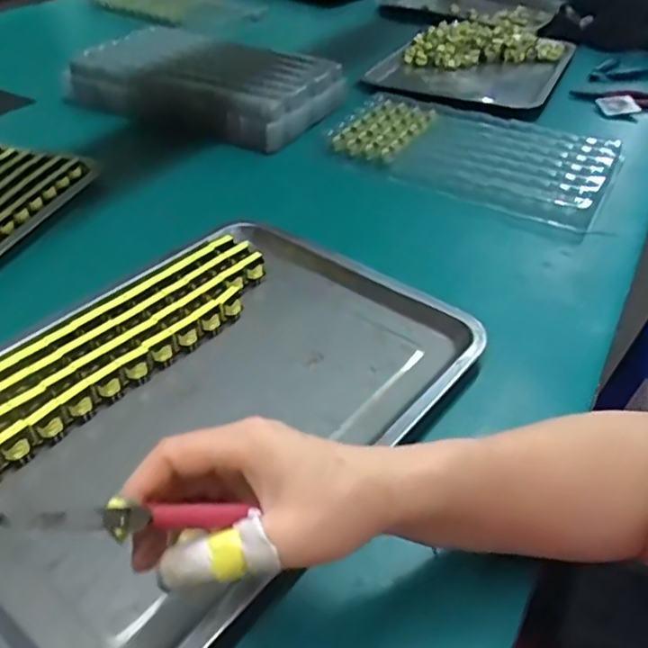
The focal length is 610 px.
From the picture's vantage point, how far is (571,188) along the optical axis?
2.248ft

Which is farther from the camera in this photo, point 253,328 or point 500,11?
point 500,11

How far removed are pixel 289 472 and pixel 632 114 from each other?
34.41 inches

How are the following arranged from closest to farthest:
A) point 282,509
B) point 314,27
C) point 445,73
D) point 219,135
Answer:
point 282,509 < point 219,135 < point 445,73 < point 314,27

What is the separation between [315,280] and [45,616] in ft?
1.116

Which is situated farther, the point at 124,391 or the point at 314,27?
the point at 314,27

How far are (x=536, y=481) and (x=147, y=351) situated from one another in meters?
0.296

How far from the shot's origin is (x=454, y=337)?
507 millimetres

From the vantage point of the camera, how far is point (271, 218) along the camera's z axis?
0.812 metres

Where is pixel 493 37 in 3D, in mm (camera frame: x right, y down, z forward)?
(304, -514, 1102)

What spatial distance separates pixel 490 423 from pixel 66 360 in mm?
532

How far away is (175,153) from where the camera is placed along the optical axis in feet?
2.570

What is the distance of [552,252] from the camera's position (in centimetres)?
62.6

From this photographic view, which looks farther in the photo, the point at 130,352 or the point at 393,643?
the point at 130,352

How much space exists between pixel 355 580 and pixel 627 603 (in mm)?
310

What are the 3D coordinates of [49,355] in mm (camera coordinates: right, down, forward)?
(-206, 23, 462)

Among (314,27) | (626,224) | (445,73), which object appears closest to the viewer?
(626,224)

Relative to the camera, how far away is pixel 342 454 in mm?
270

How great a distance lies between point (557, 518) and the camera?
308 mm

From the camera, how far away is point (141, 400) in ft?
1.534

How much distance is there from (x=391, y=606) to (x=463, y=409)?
0.480 metres

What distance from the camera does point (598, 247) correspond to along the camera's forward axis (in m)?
0.634

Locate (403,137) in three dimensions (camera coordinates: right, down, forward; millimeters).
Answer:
(104, -244, 801)
